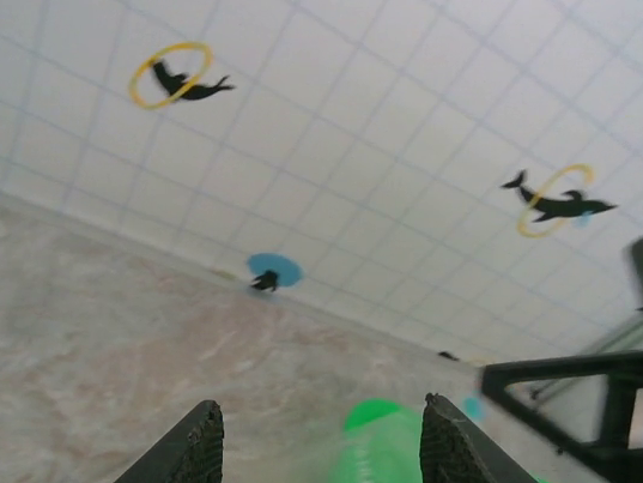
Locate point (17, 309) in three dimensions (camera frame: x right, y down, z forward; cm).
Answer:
(-32.7, 7.3, 49.4)

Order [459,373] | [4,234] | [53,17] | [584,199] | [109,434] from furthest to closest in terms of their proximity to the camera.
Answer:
[459,373] → [584,199] → [4,234] → [53,17] → [109,434]

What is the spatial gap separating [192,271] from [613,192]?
24.27 inches

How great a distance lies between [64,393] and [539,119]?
2.057ft

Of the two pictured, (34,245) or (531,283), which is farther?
(531,283)

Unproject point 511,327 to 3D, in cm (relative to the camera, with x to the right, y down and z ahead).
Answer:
(34.6, 15.7, 84.8)

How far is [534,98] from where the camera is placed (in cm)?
57.5

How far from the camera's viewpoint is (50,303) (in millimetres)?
520

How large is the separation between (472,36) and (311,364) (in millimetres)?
462

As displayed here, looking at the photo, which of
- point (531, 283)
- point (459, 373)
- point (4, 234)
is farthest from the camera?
point (459, 373)

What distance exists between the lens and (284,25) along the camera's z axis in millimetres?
505

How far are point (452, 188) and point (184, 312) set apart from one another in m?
0.397

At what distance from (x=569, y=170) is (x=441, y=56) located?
25.4 cm

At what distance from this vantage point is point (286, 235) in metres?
0.686

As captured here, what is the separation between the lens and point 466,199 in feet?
2.174

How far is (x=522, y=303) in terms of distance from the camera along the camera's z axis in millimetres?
806

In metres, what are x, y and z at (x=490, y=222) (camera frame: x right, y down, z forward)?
(0.248, -0.028, 0.692)

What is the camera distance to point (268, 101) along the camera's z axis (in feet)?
1.826

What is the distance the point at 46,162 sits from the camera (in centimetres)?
59.0

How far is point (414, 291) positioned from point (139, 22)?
54.3 centimetres

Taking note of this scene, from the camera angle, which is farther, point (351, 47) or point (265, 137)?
point (265, 137)

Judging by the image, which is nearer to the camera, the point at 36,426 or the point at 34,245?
the point at 36,426

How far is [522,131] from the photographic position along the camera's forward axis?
0.602 meters
